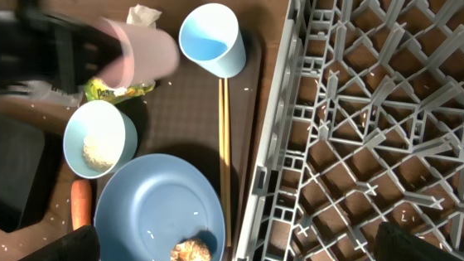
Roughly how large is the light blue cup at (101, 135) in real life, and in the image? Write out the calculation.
Physical size ≈ 12.3 cm
Opposite edges: (67, 163), (127, 116)
Size in the image = √((127 − 67)² + (163 − 116)²) = 76 px
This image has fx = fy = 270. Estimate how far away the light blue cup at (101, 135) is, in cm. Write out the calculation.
Depth = focal length × physical size ÷ size in the image = 270 × 12.3 ÷ 76 = 43.7 cm
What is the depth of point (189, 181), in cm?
38.4
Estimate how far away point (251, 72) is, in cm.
39.1
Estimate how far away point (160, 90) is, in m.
0.435
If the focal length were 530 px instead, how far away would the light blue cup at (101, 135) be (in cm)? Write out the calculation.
Depth = focal length × physical size ÷ size in the image = 530 × 12.3 ÷ 76 = 85.8 cm
